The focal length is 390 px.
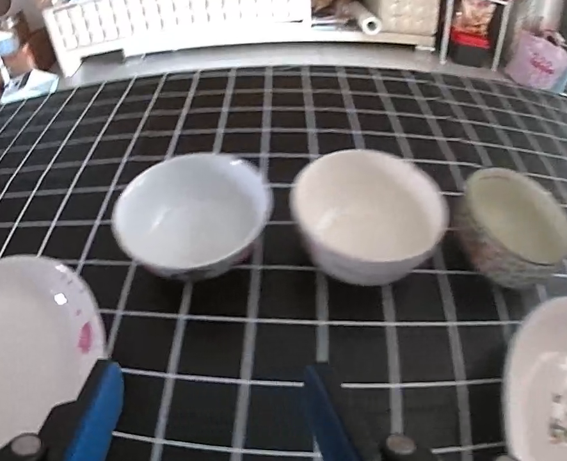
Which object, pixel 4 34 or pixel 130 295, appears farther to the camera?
pixel 4 34

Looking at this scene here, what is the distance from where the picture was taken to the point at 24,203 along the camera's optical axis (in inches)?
13.93

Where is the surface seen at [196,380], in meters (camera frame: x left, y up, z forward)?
(0.055, -0.098, 0.237)

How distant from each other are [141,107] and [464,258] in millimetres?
411

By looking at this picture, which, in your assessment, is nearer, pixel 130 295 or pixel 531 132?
pixel 130 295

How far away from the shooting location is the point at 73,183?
370 millimetres

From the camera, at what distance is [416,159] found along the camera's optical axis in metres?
0.39

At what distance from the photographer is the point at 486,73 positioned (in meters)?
1.51

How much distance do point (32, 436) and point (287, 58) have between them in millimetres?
1607

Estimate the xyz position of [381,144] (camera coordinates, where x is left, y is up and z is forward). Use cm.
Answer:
(-10.6, 9.2, 40.7)

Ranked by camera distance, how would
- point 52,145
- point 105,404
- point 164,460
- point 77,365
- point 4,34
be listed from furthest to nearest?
point 4,34 > point 52,145 > point 77,365 > point 164,460 > point 105,404

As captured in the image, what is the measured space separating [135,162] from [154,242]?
5.71 inches

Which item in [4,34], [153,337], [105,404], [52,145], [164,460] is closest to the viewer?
[105,404]

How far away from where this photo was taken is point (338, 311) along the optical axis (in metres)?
0.28

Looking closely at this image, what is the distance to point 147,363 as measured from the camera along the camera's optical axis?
24.3 centimetres

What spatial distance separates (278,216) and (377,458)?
27.1cm

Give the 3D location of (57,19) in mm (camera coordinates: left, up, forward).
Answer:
(918, 953, 1317)

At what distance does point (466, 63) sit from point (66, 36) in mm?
1776

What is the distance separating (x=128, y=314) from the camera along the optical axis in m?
0.27

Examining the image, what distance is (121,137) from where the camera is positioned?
1.387 feet

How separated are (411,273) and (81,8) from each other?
168.0 cm

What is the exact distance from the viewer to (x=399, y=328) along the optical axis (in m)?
0.27

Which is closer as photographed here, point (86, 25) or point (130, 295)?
point (130, 295)
